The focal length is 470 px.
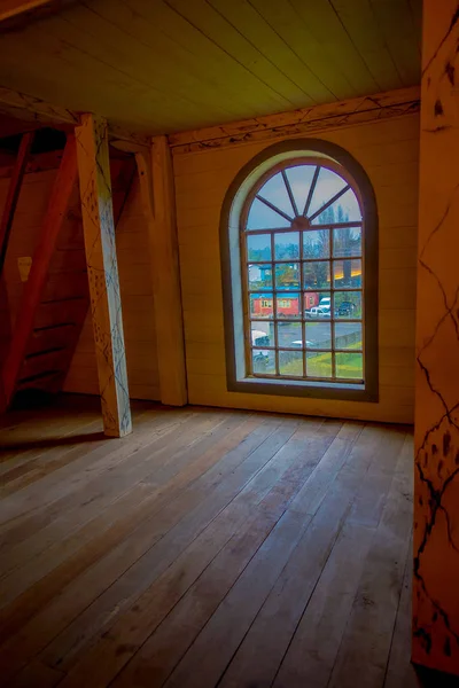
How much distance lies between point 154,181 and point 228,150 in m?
0.70

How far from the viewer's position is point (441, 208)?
1.25 m

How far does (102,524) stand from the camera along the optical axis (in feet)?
7.75

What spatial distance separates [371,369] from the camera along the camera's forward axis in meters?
3.57

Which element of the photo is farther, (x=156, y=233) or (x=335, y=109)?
(x=156, y=233)

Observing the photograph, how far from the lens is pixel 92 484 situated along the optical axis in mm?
2812

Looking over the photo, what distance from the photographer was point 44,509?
8.34ft

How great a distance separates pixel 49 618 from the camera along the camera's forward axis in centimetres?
173

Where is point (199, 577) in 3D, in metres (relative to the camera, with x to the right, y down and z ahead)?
(-0.12, 0.95, 1.93)

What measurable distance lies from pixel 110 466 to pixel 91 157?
2118 mm

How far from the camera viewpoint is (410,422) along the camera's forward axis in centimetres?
349

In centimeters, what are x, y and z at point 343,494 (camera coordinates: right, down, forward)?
(62, 81, 255)

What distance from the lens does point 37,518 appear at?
245 centimetres

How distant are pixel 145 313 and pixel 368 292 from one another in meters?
2.08

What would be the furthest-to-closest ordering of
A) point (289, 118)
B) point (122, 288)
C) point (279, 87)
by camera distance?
point (122, 288) → point (289, 118) → point (279, 87)

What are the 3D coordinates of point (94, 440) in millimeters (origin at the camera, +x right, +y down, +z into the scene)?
(-1012, 728, 3549)

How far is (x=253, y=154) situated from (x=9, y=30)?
6.65 ft

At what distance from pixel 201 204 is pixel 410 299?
1.86 metres

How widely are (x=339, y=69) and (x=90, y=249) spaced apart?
201cm

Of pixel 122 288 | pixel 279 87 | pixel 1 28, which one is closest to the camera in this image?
pixel 1 28

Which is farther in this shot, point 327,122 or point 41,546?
point 327,122

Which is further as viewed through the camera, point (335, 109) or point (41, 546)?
point (335, 109)

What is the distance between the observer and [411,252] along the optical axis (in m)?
3.33
